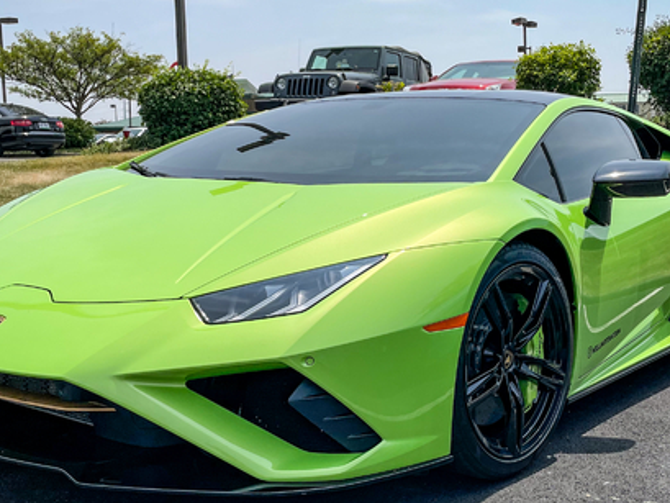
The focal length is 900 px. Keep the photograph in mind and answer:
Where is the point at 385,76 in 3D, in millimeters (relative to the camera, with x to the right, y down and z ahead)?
(886, -3065, 15782)

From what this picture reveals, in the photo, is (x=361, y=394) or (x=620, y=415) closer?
(x=361, y=394)

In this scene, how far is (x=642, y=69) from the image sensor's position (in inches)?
514

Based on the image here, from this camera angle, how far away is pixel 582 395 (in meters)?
3.24

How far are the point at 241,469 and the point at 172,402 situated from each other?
0.23m

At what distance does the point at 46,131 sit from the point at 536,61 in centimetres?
1157

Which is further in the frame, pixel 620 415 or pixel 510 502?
pixel 620 415

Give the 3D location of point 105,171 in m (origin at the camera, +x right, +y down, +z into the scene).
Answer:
(-0.97, -0.34, 3.80)

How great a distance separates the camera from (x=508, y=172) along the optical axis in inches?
121

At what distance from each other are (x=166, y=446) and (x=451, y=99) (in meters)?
2.07

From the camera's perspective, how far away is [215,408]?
222cm

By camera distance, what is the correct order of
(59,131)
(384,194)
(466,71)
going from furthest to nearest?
1. (59,131)
2. (466,71)
3. (384,194)

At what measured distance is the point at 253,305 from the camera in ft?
7.57

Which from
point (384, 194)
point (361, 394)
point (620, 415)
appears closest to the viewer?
point (361, 394)

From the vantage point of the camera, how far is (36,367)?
223 centimetres

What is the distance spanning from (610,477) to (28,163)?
11.6 metres

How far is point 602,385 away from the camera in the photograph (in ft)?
11.0

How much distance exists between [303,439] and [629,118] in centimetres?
263

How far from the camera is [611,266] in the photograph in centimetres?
332

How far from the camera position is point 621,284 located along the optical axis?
3392 mm

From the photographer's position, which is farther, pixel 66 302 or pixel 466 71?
pixel 466 71

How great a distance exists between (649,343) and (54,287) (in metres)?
2.38

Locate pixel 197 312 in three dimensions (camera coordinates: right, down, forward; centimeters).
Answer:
(-35, 15, 230)
